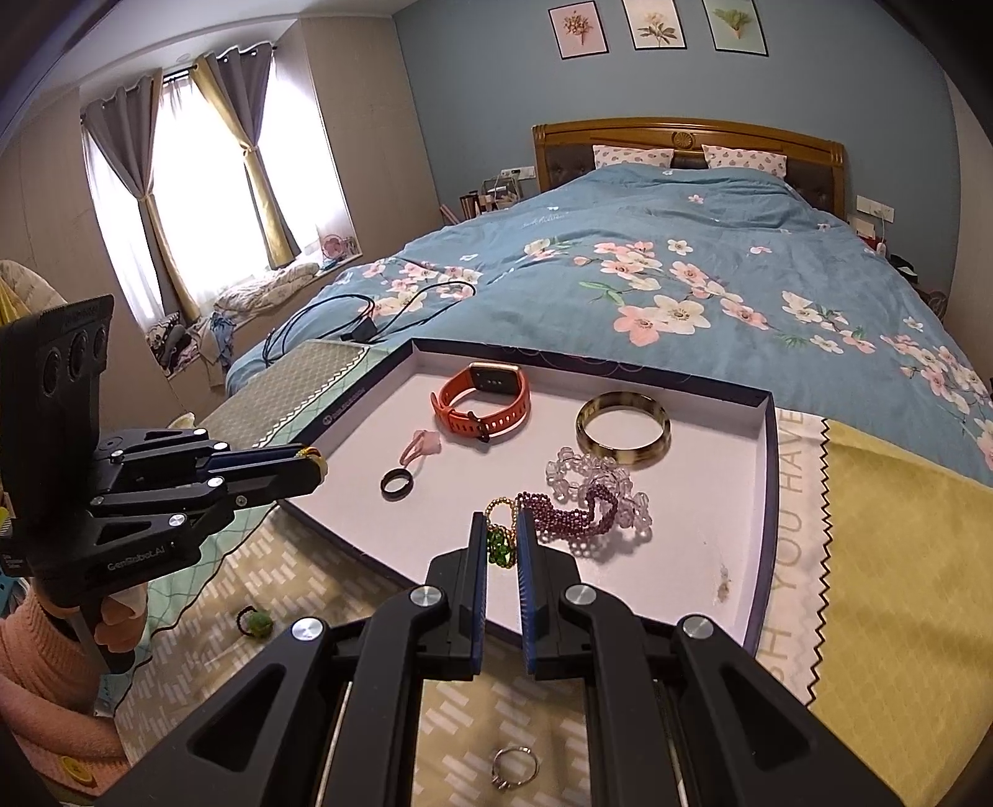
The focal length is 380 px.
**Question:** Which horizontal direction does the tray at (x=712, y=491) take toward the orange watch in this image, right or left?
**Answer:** Left

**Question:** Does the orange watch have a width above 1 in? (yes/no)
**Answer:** Yes

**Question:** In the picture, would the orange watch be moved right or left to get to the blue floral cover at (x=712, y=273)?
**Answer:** Right

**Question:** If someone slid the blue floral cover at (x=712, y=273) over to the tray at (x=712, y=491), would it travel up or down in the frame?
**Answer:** Down

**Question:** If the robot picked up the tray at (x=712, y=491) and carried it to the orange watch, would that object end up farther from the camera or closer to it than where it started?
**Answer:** Farther

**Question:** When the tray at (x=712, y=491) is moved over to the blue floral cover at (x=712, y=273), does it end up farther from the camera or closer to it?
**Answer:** Farther

